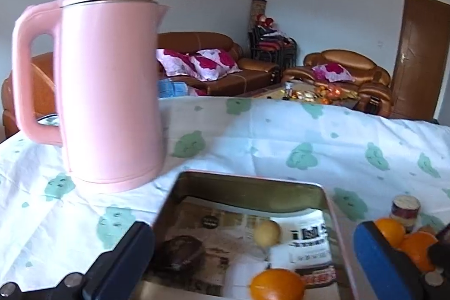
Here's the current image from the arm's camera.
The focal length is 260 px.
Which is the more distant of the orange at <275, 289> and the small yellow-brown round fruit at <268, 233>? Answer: the small yellow-brown round fruit
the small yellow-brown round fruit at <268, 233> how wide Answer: 0.025 meters
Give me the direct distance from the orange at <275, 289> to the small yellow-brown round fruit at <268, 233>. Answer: 0.071 meters
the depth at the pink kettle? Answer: 0.214 meters
